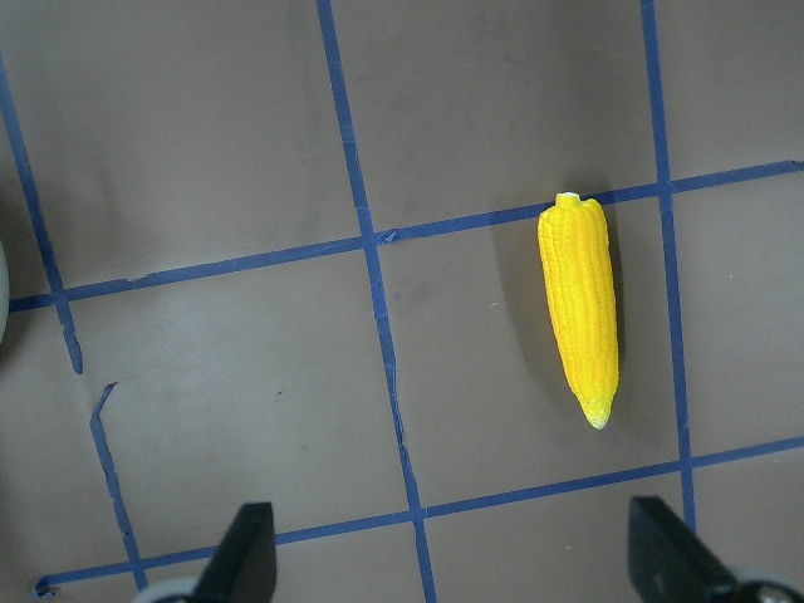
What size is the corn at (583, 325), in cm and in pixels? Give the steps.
True span ≈ 19.2 cm
Edge pixels: (567, 192), (597, 429)
Span in the image = √((597 - 567)² + (429 - 192)²) = 239 px
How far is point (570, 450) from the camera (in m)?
0.507
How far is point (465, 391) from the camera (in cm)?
49.1
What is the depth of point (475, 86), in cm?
44.2
